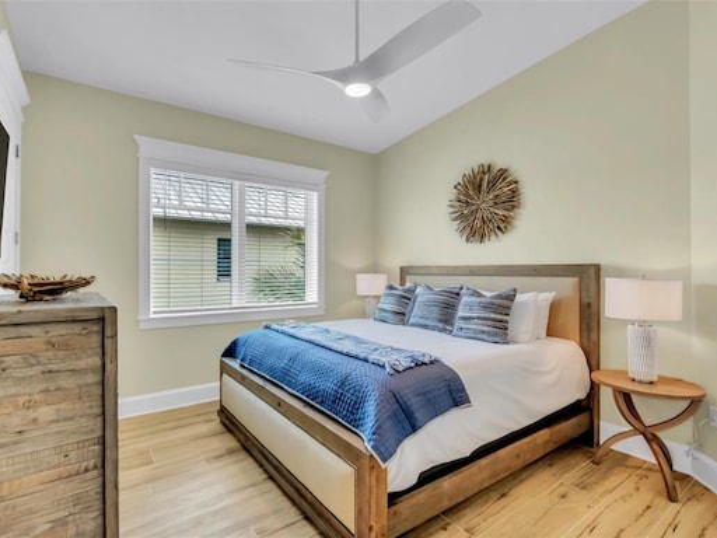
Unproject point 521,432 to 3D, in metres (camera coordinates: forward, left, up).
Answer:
(2.37, -1.01, -1.02)

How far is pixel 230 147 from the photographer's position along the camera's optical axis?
369cm

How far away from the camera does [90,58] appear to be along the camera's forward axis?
261 centimetres

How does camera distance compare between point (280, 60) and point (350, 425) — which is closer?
point (350, 425)

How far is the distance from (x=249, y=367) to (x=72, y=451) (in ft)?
5.15

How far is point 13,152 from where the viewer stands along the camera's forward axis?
2442mm

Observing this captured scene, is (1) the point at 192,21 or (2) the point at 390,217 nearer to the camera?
(1) the point at 192,21

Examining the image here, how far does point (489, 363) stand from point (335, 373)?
927 millimetres

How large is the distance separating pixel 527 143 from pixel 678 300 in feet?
5.49

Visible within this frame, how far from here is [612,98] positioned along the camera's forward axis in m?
2.74

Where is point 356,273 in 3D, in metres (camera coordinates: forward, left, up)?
(4.78, 0.04, -0.06)

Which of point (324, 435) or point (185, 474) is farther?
point (185, 474)

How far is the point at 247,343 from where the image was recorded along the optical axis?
2.78 metres

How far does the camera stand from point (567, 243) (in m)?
3.00

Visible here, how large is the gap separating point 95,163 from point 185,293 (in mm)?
1352

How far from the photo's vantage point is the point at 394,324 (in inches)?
137

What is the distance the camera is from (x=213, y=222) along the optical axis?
3.61 meters

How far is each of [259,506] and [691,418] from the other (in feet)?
8.62

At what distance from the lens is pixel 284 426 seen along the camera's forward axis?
2096 millimetres

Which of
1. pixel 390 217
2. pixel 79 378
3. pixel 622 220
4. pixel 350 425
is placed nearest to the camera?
pixel 79 378

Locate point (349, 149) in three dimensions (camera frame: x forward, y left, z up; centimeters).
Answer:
(470, 13, 153)

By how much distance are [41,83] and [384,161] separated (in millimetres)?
3524

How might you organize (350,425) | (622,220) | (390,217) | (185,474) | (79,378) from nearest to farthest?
(79,378)
(350,425)
(185,474)
(622,220)
(390,217)
